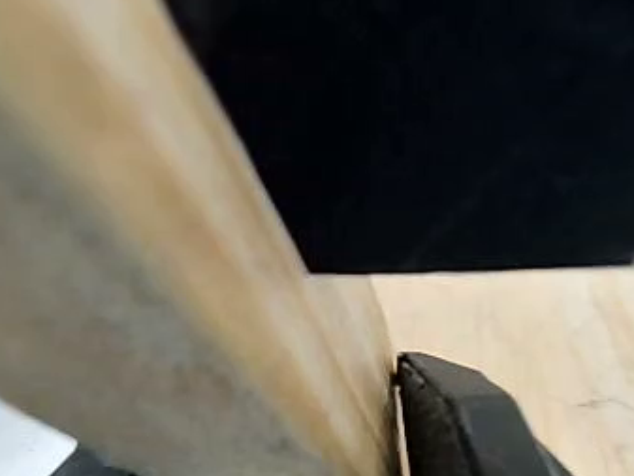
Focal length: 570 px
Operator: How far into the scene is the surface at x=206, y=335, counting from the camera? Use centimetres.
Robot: 6.9 cm
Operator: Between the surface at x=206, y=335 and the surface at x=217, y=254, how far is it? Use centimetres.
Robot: 1.0 cm
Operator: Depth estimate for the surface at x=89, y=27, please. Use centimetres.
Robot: 6.1 cm
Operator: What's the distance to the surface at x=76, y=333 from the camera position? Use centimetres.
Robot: 7.0 cm
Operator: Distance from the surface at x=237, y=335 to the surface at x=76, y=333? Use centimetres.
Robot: 2.0 cm
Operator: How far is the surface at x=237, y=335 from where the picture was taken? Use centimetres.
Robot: 7.0 cm
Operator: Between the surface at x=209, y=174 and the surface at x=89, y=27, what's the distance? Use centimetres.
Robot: 1.8 cm
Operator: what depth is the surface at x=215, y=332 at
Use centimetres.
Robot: 6.9 cm
